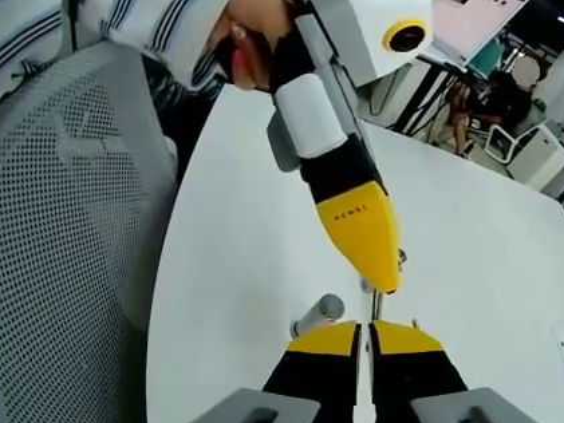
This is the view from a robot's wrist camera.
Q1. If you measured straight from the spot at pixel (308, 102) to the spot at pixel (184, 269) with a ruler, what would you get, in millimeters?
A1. About 192 millimeters

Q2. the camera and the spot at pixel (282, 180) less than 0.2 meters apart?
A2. No

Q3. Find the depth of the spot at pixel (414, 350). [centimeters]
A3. About 7.8 centimeters

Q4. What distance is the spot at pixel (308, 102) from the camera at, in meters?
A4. About 0.101 meters

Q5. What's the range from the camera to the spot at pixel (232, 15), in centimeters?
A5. About 13.3 centimeters

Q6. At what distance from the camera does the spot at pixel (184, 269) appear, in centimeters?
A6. About 23.9 centimeters

